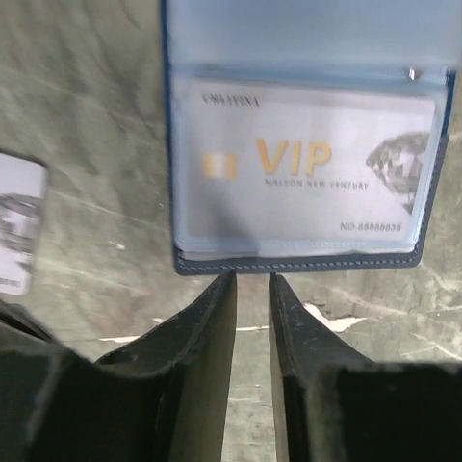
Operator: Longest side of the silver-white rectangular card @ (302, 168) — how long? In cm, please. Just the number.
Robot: 9.4
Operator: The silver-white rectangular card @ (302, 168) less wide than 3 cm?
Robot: no
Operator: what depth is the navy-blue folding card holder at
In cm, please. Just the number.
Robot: 13.9
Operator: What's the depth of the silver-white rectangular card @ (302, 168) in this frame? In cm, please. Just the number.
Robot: 14.7
